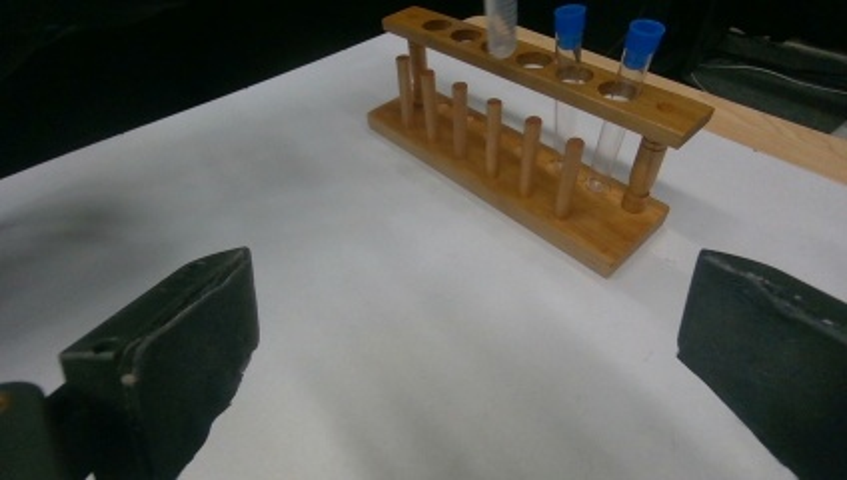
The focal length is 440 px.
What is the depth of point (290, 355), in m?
0.240
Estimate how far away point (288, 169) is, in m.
0.355
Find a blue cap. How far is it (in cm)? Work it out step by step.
Position in the image: (646, 33)
Endpoints: (626, 39), (656, 48)
Size in the image = sqrt((656 - 626)^2 + (48 - 39)^2) = 31 px
Physical size: about 1.6 cm
Distance from the camera = focal length * physical size / size in the image = 440 * 1.6 / 31 = 22.7 cm
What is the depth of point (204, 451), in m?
0.207
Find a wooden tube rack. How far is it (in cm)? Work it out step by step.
Position in the image: (496, 159)
Endpoints: (499, 207), (552, 52)
Size in the image = sqrt((552 - 499)^2 + (207 - 52)^2) = 164 px
Physical size: about 10.4 cm
Distance from the camera = focal length * physical size / size in the image = 440 * 10.4 / 164 = 27.9 cm
